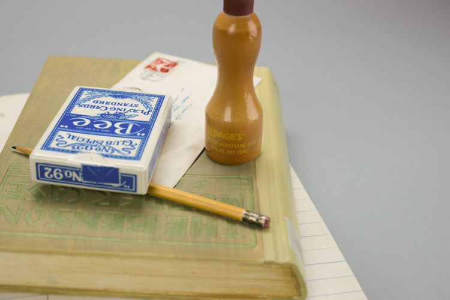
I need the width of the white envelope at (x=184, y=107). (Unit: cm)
Somewhere near 9.6 centimetres.
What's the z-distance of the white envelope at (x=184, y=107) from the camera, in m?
About 0.637 metres from the camera.
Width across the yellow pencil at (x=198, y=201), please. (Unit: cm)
My estimate is 0.7 centimetres.
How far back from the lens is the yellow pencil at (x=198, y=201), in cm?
53.4 centimetres.
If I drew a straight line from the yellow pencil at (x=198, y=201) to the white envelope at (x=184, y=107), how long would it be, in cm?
It's about 12.1 centimetres.
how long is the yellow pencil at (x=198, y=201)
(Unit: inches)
It comes to about 6.5 inches.
